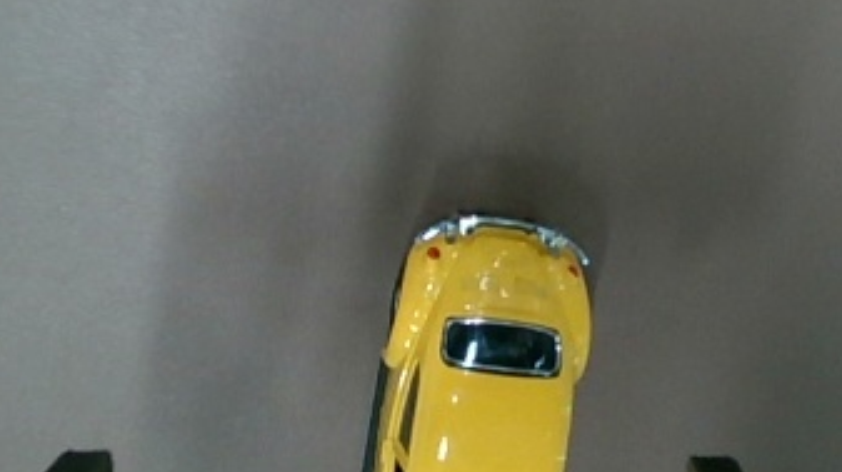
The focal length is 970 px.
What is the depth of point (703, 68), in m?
0.235
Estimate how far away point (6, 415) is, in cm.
22.5
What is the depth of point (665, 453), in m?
0.246
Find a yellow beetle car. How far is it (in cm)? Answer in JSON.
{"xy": [488, 348], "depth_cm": 19.8}
